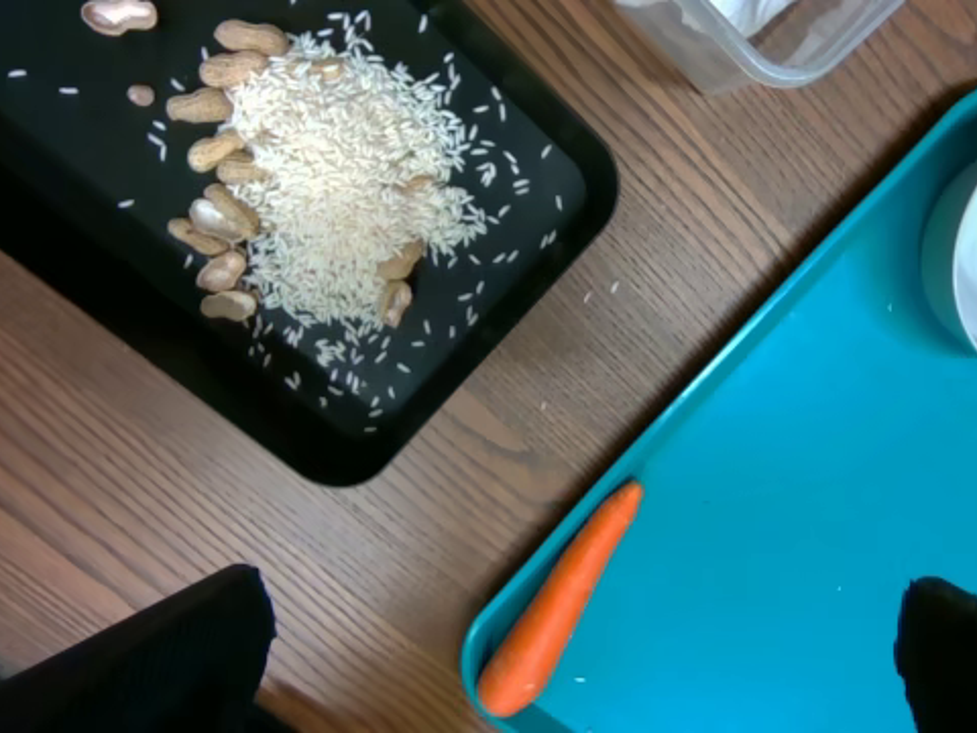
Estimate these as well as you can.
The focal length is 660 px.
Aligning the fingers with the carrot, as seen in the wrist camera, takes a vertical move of 8.0 in down.
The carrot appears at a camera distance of 12.7 in.
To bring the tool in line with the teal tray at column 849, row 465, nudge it right.
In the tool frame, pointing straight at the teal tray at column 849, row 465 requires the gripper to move down.
